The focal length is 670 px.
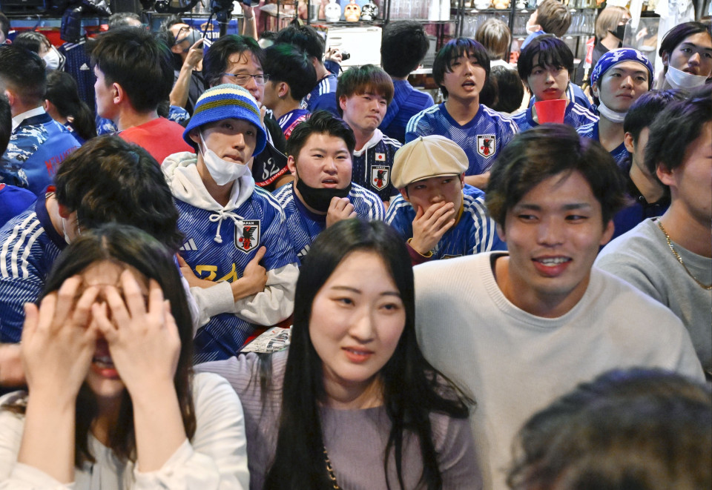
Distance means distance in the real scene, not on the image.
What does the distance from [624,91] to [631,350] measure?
2228mm

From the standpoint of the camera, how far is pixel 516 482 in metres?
0.85

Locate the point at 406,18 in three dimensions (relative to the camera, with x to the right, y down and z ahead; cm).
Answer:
(51, -232, 689)

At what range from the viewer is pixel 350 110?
3.47 m

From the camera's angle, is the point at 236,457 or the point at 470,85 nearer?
the point at 236,457

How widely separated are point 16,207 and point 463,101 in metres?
2.30

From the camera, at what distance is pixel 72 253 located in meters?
1.33

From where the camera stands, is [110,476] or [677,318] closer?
[110,476]

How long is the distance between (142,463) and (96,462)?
16cm

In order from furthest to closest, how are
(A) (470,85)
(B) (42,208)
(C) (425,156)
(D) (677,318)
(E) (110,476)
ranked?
1. (A) (470,85)
2. (C) (425,156)
3. (B) (42,208)
4. (D) (677,318)
5. (E) (110,476)

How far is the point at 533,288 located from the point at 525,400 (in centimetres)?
26

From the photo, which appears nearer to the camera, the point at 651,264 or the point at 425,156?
the point at 651,264

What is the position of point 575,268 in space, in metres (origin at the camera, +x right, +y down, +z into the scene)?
(0.49, 0.05, 1.50)

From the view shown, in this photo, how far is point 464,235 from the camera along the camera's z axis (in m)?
2.47

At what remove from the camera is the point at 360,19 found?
22.0 feet

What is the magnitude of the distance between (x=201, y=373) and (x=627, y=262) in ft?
3.55

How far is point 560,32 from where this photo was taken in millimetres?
5965

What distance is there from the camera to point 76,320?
119 centimetres

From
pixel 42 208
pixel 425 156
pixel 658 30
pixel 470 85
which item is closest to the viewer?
pixel 42 208

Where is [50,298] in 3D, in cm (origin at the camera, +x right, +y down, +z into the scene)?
(-54, 9, 119)

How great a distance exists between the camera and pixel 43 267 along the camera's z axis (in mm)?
1853

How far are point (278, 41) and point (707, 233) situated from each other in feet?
11.0

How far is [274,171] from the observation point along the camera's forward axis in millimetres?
3234
